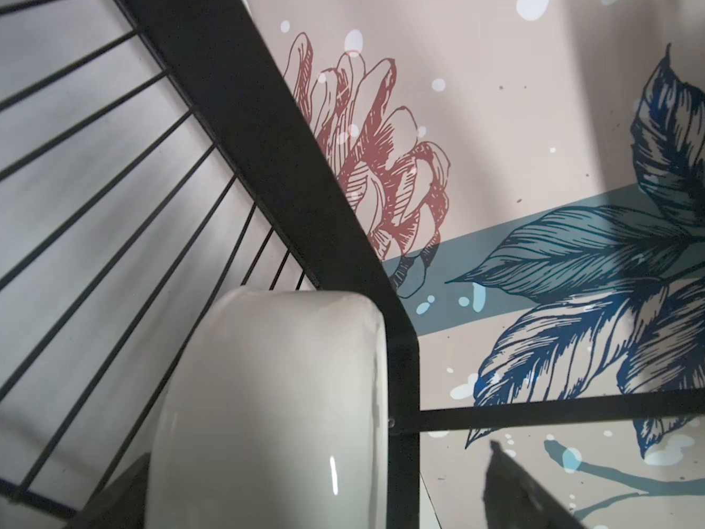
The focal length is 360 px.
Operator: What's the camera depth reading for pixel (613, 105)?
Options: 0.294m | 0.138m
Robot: 0.294m
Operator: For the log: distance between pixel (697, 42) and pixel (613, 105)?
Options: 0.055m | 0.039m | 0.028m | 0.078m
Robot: 0.055m
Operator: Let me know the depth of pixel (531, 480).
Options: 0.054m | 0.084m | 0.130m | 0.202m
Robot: 0.084m
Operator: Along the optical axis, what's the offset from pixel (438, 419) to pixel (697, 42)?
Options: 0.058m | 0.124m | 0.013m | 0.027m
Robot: 0.058m
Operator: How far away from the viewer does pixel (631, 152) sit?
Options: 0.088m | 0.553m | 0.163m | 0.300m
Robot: 0.300m
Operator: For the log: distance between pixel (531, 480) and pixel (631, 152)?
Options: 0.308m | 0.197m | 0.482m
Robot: 0.308m
